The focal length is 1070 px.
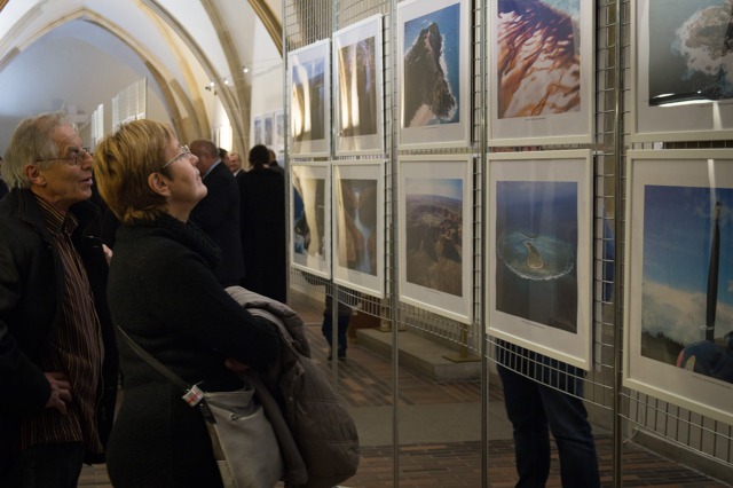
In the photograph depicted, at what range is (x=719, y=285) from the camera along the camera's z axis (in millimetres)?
2379

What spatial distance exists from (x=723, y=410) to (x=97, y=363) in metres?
2.00

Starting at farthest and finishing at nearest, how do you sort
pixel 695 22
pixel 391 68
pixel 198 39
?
pixel 198 39
pixel 391 68
pixel 695 22

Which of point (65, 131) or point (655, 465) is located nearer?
point (655, 465)

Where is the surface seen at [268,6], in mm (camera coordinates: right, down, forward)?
(-1563, -3794, 17141)

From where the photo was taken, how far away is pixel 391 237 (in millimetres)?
4488

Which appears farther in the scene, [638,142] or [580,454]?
[580,454]

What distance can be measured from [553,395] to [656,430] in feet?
1.96

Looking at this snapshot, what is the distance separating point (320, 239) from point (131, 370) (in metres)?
2.62

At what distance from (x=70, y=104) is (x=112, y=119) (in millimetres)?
13786

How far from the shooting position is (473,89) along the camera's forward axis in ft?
11.9

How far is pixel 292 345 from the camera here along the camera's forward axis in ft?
9.58

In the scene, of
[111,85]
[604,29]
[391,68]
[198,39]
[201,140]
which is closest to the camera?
[604,29]

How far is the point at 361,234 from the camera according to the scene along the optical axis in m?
4.77

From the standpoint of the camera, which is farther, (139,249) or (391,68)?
(391,68)

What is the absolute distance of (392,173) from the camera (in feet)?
14.6

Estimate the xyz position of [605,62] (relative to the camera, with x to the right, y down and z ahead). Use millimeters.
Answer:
(630, -479, 2834)

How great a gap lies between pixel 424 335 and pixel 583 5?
1.74 meters

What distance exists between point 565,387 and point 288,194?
3.15 metres

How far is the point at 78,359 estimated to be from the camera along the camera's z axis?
3377 mm

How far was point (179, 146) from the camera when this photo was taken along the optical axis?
2.94 metres

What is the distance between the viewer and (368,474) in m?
5.12

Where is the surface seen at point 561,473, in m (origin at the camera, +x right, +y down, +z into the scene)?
(0.59, 0.70, 3.27)
